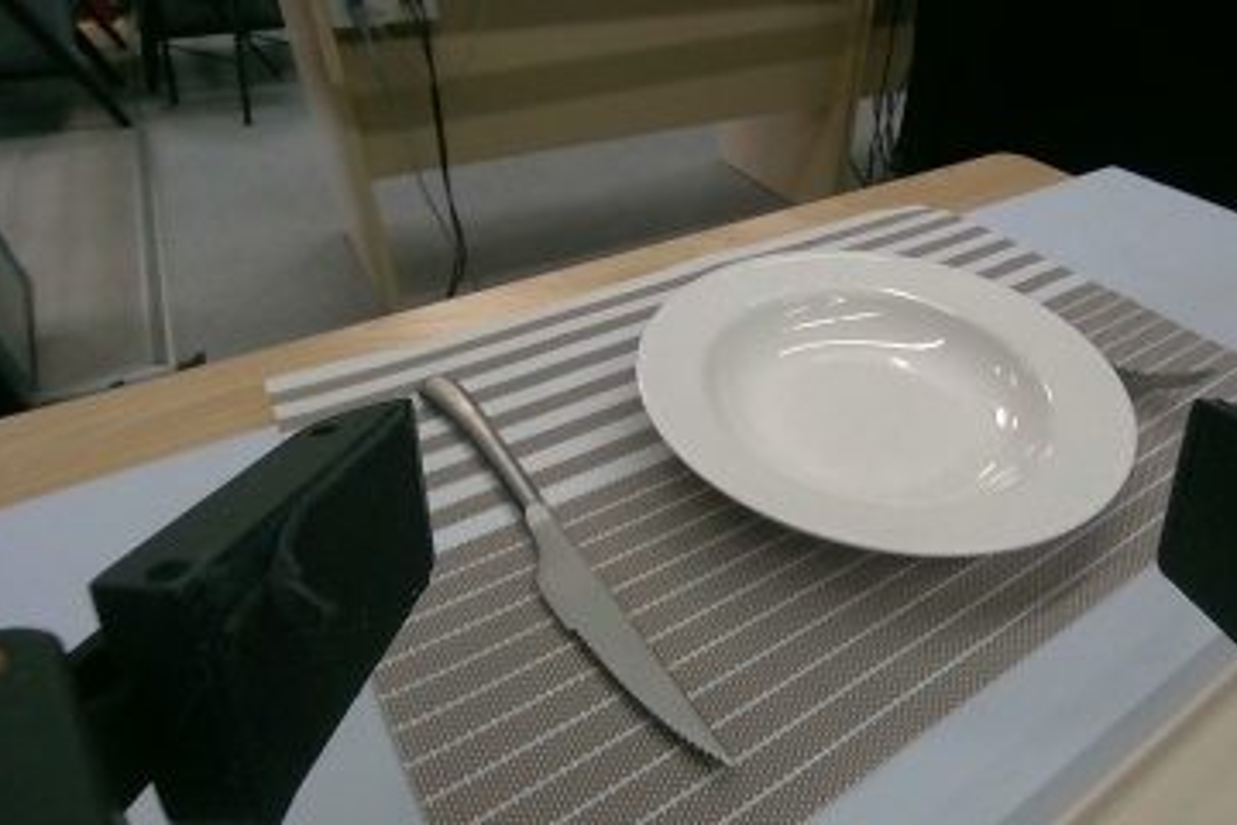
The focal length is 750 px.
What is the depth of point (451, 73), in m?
1.348
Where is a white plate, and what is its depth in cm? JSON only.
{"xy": [874, 393], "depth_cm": 36.2}
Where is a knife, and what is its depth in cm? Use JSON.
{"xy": [589, 613], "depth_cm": 26.3}
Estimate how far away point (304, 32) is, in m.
1.342
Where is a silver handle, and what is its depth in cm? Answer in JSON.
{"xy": [444, 393], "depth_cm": 34.8}
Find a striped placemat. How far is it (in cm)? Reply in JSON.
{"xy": [829, 644], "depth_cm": 26.1}
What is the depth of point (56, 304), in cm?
166.0
